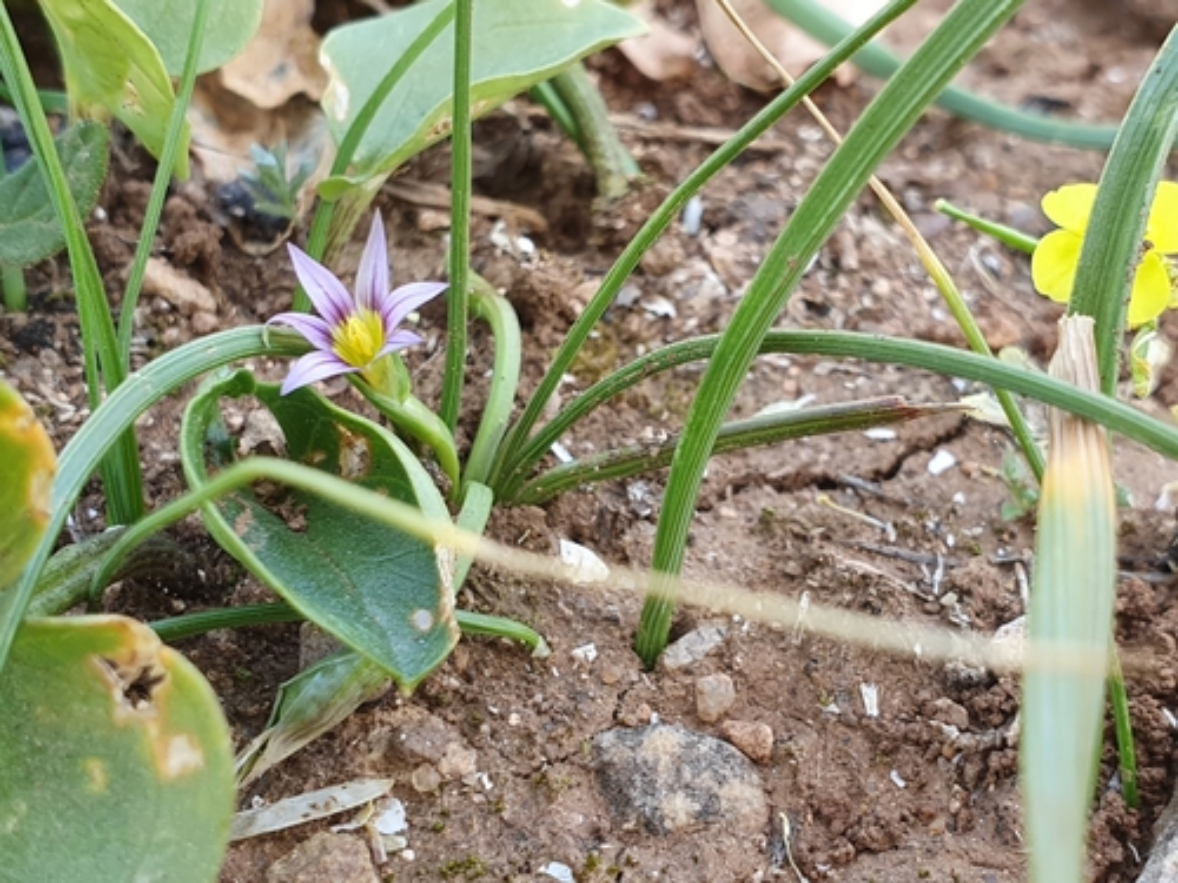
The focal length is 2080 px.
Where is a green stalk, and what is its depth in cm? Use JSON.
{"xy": [724, 443], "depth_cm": 17.4}
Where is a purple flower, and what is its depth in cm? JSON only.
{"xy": [352, 316], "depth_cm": 17.4}
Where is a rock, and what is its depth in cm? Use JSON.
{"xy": [677, 780], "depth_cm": 17.4}
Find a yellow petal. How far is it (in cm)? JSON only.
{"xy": [1148, 290], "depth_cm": 17.2}
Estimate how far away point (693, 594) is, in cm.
18.8
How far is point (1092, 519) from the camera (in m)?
0.14
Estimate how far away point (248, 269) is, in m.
0.22
